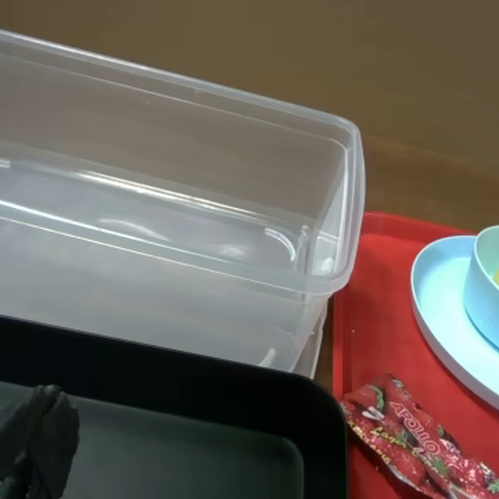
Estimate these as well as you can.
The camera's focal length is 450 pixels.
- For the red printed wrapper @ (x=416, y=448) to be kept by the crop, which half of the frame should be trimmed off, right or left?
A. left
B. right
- A.
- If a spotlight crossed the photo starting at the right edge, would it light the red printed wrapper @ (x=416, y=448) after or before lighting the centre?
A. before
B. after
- A.
